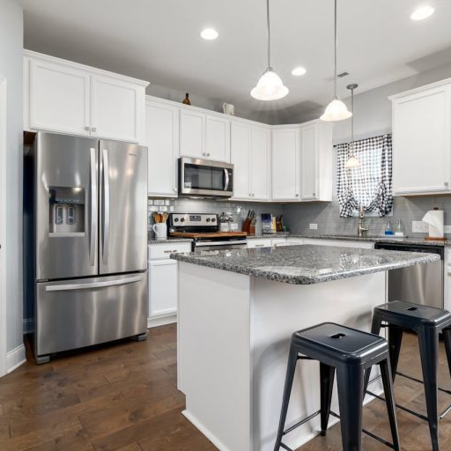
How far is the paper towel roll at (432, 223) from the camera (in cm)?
333.6
